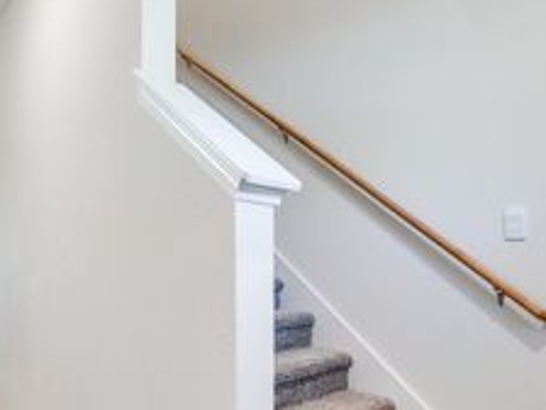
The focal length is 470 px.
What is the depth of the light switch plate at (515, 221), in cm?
168.3
